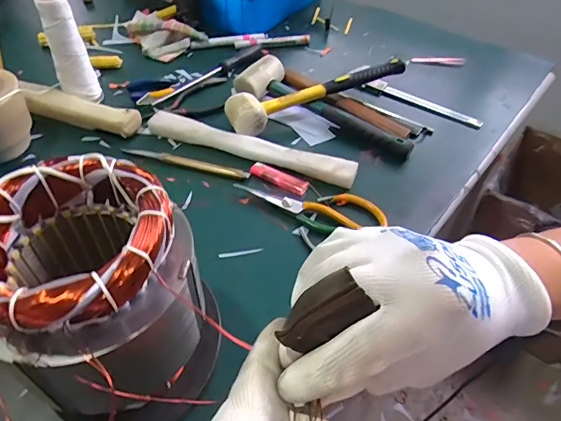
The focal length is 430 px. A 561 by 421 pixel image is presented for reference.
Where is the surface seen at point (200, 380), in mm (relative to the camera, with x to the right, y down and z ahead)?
(-69, 146, 366)

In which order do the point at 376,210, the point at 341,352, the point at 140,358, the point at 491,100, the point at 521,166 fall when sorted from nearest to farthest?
the point at 341,352, the point at 140,358, the point at 376,210, the point at 491,100, the point at 521,166

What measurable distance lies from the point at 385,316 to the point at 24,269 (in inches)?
10.16

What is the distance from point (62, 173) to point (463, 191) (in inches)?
18.70

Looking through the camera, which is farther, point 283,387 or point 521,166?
point 521,166

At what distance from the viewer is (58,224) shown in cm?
32.1

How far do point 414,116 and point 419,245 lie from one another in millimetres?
547

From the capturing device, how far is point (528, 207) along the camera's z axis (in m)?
0.988

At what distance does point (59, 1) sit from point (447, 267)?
60.1 cm

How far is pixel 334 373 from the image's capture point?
0.607 ft

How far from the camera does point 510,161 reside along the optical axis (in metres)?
1.117

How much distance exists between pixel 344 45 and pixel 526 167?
707mm

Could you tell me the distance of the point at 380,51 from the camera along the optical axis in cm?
81.2

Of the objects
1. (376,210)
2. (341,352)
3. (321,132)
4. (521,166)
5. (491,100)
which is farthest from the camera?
(521,166)

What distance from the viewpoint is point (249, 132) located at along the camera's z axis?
58.9 centimetres

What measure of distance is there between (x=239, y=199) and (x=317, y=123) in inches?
7.64

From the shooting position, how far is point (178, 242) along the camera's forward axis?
31.7 centimetres

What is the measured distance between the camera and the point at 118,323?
27.3 cm

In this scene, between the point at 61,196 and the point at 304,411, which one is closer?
the point at 304,411

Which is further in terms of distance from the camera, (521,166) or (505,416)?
(521,166)

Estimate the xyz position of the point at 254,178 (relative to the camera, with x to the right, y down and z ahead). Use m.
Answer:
(-0.033, -0.041, 0.550)

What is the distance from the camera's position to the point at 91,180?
1.013ft

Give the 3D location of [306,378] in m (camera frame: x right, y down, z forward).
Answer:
(0.011, 0.075, 0.190)
